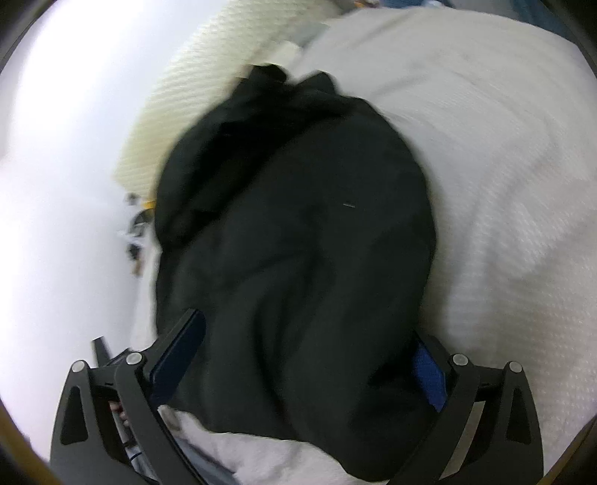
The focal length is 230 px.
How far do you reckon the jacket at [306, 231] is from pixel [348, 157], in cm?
8.5
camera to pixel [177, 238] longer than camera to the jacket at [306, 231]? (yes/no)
yes
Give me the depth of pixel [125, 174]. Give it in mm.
1206
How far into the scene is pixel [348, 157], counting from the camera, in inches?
8.3
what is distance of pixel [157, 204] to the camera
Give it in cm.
37.6
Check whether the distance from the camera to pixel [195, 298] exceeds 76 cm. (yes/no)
no
